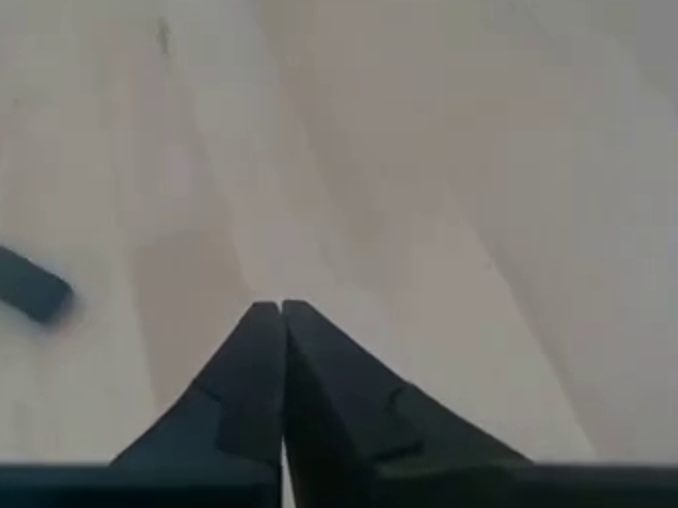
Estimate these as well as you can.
In camera coordinates, pixel [307, 399] has a depth of 87 millimetres.
Measured point to point, pixel [307, 399] and pixel [625, 365] are 182 millimetres apart.
Pixel [331, 99] appears at a camera distance of 305 millimetres.
The distance from the camera to pixel [647, 203] is 267 millimetres.
From the lens, pixel [411, 67] is about 310 millimetres away.
Seen from the camera, pixel [33, 37] lies at a depth of 349 millimetres.
When pixel [33, 239] and pixel [625, 365] are compared by camera distance, the farther is pixel [33, 239].
